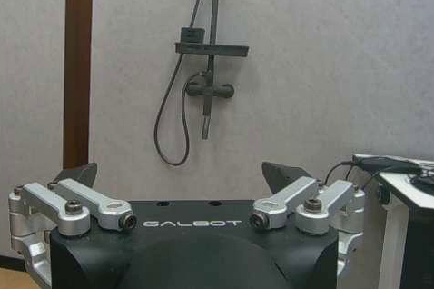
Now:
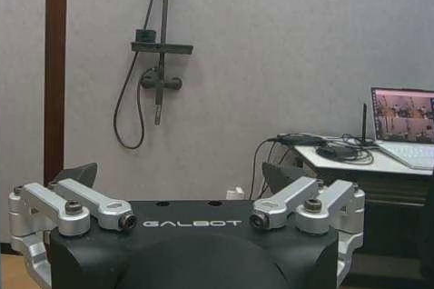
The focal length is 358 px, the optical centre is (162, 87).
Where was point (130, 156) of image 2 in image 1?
[172, 174]
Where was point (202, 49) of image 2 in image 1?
[259, 51]
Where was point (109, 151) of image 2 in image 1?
[149, 167]
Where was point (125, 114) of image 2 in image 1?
[167, 125]
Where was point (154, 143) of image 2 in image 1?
[201, 159]
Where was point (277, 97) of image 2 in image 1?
[351, 109]
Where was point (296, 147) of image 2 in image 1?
[382, 174]
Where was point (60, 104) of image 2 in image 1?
[84, 122]
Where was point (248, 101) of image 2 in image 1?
[314, 113]
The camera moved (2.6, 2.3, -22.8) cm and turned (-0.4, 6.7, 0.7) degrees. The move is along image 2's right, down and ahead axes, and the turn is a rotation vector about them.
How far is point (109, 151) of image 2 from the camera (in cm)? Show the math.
In image 1: (149, 167)
Lens distortion: small
Corrected for the turn = (149, 167) rotated by (0.4, -6.7, -0.7) degrees = (108, 166)
Shift in y = 166 − 151 = 15 px
Pixels from centre = 166 − 87 = 79 px
Depth = (focal length × move down − pixels from centre × move ahead) / shift = (358 × 2.3 − 79 × (-22.8)) / 15 = (823.4 − (-1801.2)) / 15 = 2624.6 / 15 = 175.0 cm
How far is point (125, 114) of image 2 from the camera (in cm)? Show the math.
In image 1: (167, 125)
Lens distortion: small
Corrected for the turn = (167, 125) rotated by (0.4, -6.7, -0.7) degrees = (125, 123)
Shift in y = 123 − 114 = 9 px, too small to triangulate
Estimated depth ≈ 174.2 cm
